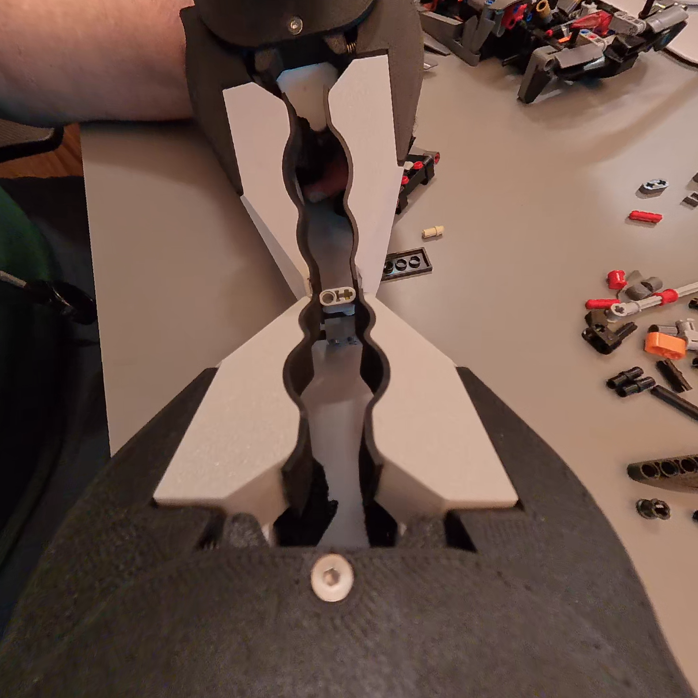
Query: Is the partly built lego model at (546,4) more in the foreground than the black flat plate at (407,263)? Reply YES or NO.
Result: NO
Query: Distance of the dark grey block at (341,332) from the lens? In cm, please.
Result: around 15.6 cm
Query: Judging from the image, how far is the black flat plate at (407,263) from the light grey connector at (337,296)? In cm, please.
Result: around 7.3 cm
